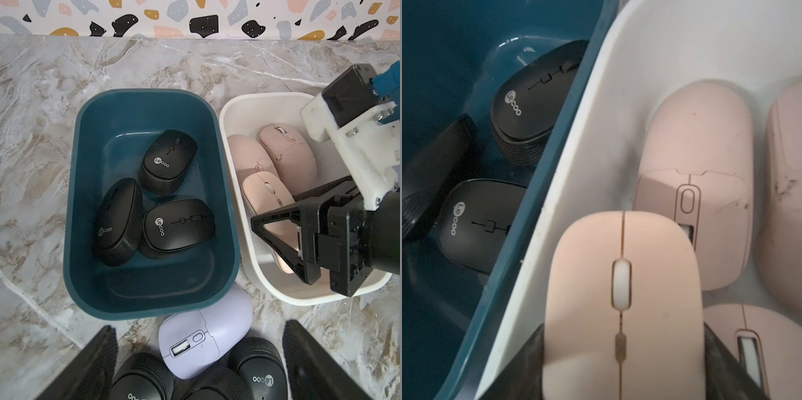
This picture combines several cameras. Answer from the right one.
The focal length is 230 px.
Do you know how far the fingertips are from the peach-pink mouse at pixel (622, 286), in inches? 1.2 inches.
